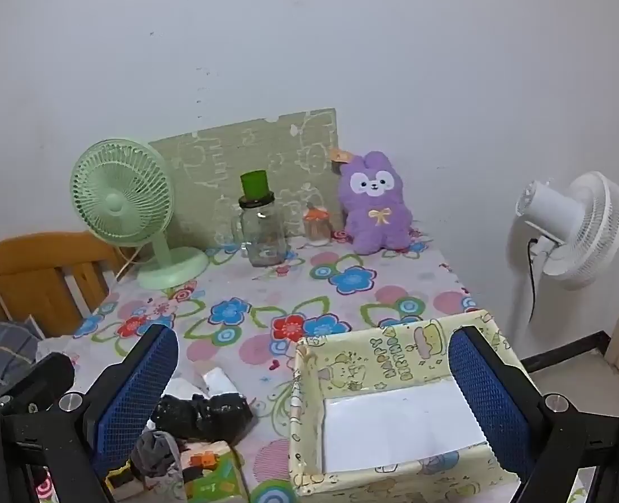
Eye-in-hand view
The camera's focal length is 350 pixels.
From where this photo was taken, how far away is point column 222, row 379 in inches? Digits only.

15.6

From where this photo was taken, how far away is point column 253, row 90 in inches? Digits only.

26.9

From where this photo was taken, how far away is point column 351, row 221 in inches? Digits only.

27.2

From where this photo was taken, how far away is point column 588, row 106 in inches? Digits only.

26.3

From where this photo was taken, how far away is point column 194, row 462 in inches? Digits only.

11.2

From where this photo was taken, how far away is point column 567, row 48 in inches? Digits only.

23.9

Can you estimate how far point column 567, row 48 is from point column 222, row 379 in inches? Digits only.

41.8

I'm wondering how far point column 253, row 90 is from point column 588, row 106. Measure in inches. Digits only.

35.4

